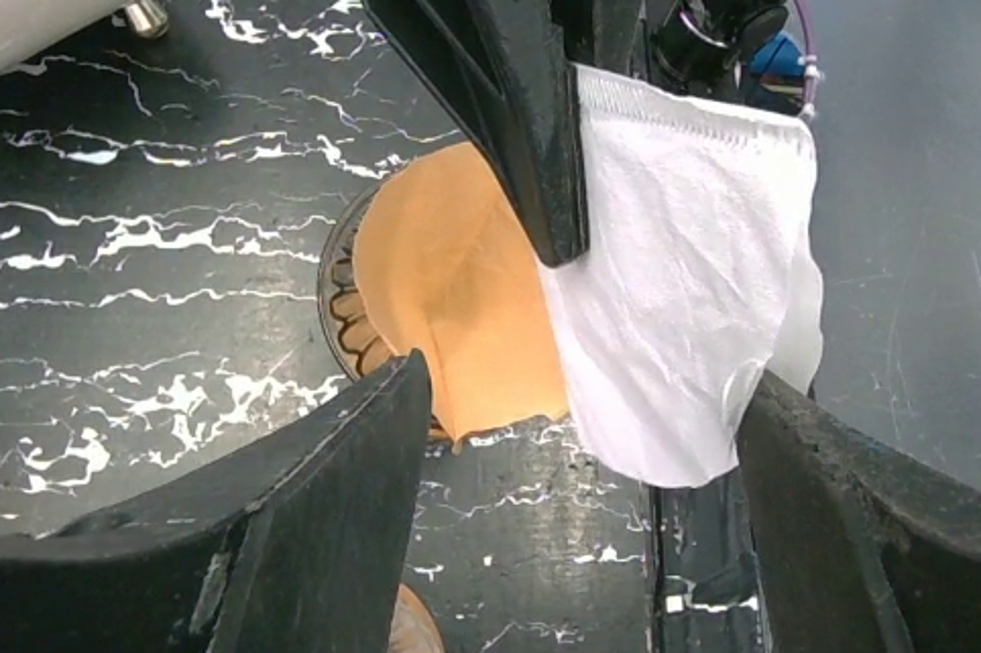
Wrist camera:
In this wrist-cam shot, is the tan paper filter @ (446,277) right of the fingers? No
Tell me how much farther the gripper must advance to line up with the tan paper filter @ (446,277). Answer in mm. 145 millimetres
